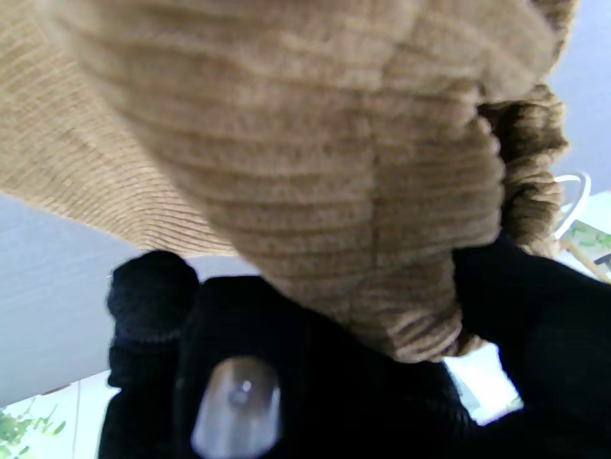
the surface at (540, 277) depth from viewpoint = 6.6 cm
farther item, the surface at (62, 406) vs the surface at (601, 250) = The surface at (601, 250)
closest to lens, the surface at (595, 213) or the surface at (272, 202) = The surface at (272, 202)
